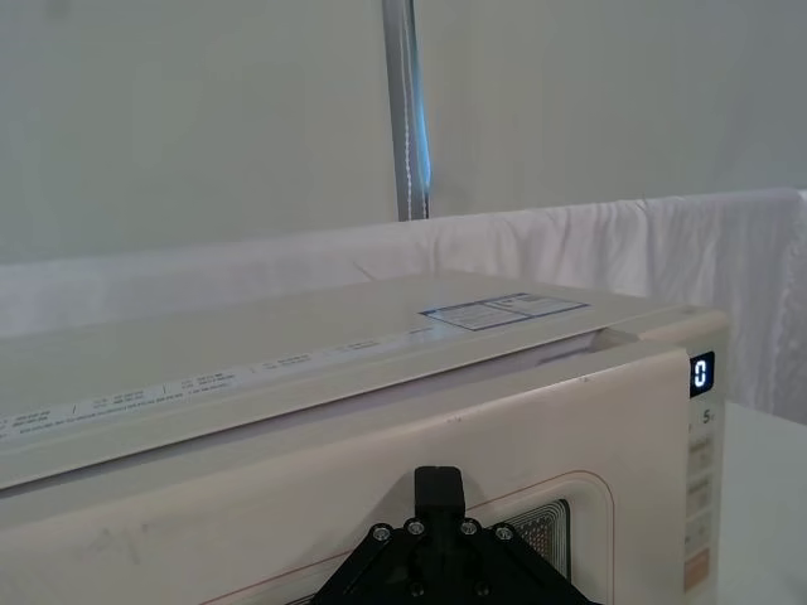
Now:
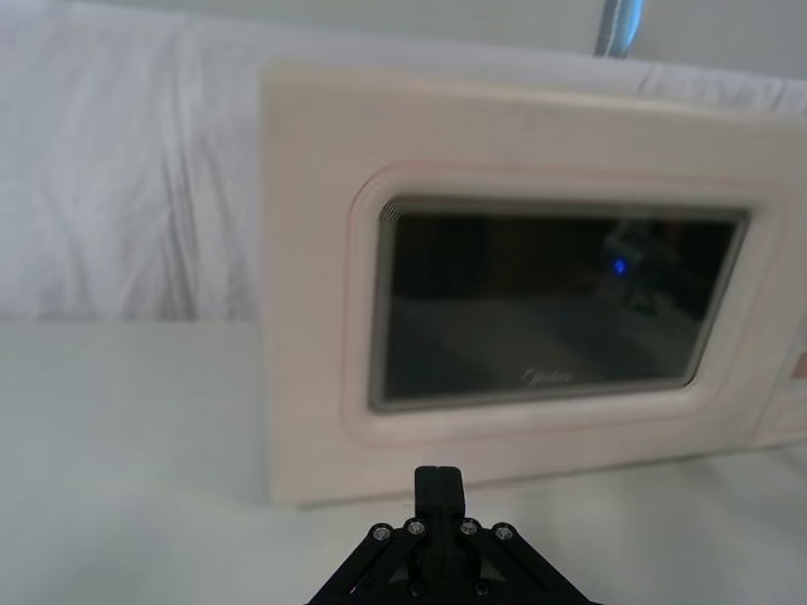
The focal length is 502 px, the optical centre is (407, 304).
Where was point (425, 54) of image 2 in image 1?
[183, 266]
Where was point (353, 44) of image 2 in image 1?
[87, 274]
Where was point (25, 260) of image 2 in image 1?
out of view
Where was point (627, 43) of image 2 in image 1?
[426, 186]
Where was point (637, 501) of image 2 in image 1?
out of view
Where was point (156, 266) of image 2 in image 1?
out of view
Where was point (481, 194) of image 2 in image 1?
out of view
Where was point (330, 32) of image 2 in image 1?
[55, 265]
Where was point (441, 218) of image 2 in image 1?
out of view
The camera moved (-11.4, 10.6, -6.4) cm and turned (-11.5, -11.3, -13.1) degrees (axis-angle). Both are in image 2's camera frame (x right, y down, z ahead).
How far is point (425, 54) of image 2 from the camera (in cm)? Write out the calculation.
Match in image 1: (183, 266)
Lens distortion: small
Corrected for the turn = (183, 266) rotated by (11.5, 11.3, 13.1) degrees = (311, 129)
Shift in x = 311 - 425 = -114 px
Pixels from centre = 311 - 407 = -96 px
Depth = (focal length * move right - pixels from centre * move ahead) / shift = (502 * (-11.4) - (-96) * (-6.4)) / (-114) = (-5722.8 - 614.4) / (-114) = -6337.2 / (-114) = 55.6 cm
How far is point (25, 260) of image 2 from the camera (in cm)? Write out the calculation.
Match in image 1: out of view, so can't triangulate
Depth by eye ≈ 54.1 cm
